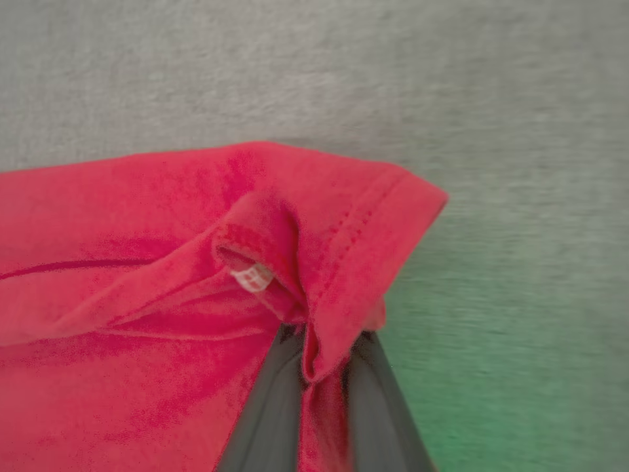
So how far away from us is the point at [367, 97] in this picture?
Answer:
about 0.109 m
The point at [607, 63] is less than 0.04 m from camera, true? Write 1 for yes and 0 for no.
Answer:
0
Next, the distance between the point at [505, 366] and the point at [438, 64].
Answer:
about 0.097 m
